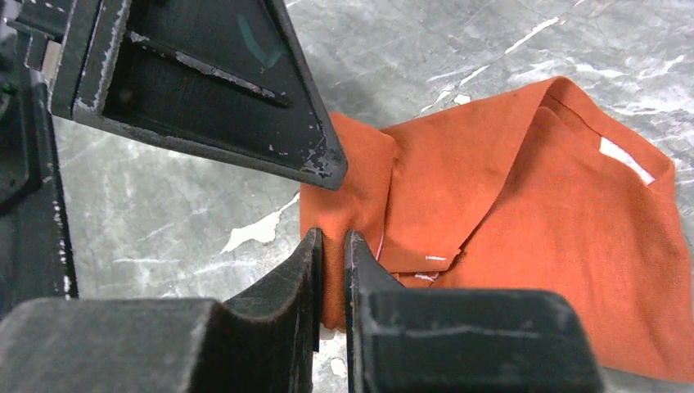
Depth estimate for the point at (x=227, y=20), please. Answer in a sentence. Measured from the camera, the point at (x=227, y=20) is 102 mm away.
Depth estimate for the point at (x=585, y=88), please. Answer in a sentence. Measured from the camera, the point at (x=585, y=88) is 164 mm away.
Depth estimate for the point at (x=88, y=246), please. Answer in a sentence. Measured from the camera, the point at (x=88, y=246) is 234 mm away.
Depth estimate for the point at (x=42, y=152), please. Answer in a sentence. Measured from the camera, the point at (x=42, y=152) is 282 mm away.
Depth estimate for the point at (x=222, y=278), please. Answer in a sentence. Measured from the camera, the point at (x=222, y=278) is 193 mm away.
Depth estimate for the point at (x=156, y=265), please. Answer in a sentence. Measured from the camera, the point at (x=156, y=265) is 210 mm away.
